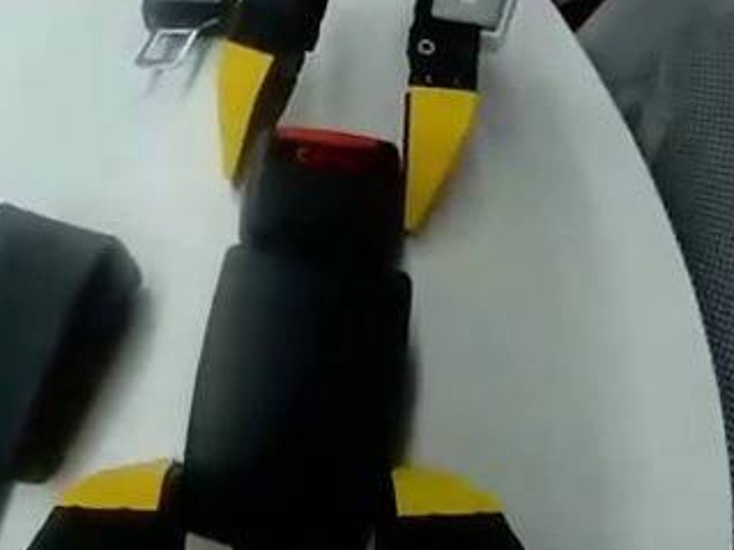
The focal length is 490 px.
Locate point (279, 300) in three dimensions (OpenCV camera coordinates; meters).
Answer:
(-0.021, 0.006, 0.115)

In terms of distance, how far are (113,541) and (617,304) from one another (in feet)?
0.588

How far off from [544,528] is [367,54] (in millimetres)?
215

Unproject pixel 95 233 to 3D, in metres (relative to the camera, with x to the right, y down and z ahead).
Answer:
(-0.075, -0.011, 0.119)

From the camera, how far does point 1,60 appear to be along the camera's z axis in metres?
0.192

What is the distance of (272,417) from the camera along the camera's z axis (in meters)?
0.102

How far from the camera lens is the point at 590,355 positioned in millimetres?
161

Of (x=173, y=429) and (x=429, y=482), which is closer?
(x=429, y=482)

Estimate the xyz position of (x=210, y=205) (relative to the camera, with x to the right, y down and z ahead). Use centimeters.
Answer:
(-5.6, -2.4, 16.6)

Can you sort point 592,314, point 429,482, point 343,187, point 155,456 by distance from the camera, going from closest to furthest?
point 429,482 < point 155,456 < point 343,187 < point 592,314

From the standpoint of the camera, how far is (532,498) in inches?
5.26

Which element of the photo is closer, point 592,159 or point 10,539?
point 10,539

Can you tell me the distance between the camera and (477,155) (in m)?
0.198

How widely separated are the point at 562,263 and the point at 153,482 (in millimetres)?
156

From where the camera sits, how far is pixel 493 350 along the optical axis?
0.156m

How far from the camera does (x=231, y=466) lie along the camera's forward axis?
97mm

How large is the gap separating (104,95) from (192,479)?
176mm

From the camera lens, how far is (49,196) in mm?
156

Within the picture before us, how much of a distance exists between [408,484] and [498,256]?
0.327 feet

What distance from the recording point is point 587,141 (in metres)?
0.217

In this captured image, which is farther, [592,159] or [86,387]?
[592,159]

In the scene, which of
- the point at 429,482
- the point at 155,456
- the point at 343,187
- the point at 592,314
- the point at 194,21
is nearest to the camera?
the point at 429,482

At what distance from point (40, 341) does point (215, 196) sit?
84mm
